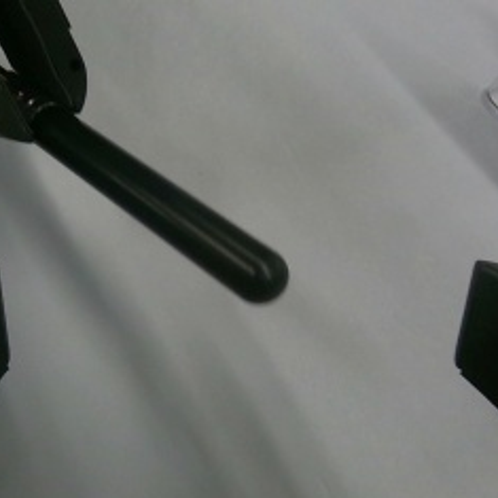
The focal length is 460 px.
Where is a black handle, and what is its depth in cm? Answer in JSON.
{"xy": [215, 244], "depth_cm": 9.4}
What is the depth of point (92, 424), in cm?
15.1
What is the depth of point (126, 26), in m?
0.216
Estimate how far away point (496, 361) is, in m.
0.084
